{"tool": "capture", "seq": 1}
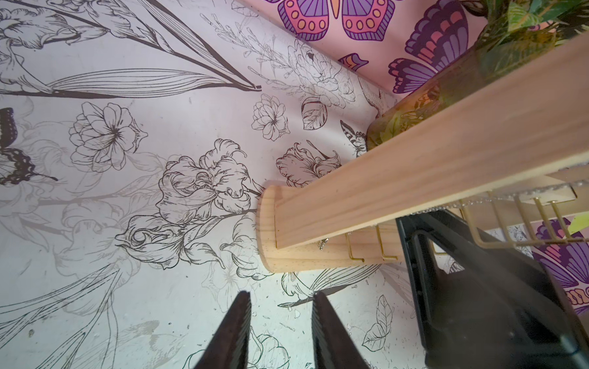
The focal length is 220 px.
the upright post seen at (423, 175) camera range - 11.5 cm.
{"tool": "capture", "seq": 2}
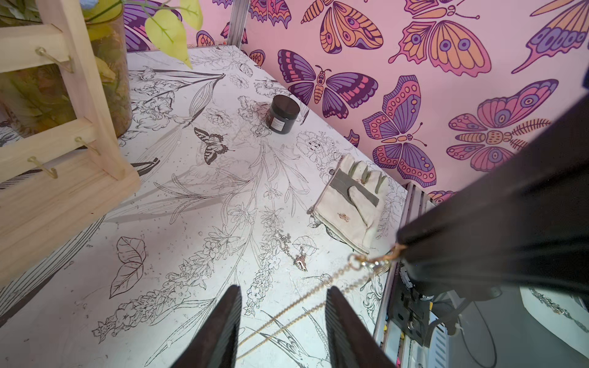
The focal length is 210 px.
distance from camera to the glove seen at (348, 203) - 45.3 cm.
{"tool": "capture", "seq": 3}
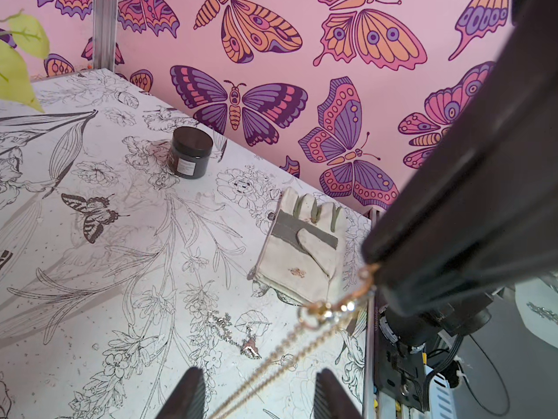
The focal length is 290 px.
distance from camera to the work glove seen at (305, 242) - 50.8 cm.
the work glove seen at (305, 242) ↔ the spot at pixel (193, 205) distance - 19.6 cm.
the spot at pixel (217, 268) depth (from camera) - 40.1 cm.
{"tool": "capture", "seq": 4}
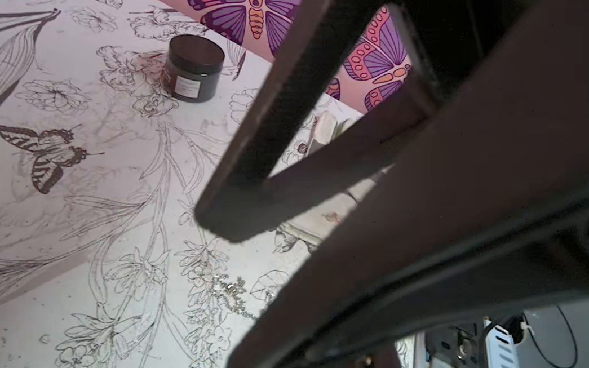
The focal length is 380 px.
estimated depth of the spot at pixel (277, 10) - 66.3 cm.
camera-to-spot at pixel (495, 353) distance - 42.2 cm.
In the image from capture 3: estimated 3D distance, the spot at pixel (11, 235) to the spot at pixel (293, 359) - 34.6 cm.
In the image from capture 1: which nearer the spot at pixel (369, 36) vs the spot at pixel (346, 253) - The spot at pixel (346, 253).
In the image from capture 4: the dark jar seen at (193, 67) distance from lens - 50.2 cm.
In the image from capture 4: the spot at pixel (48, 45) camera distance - 51.8 cm.
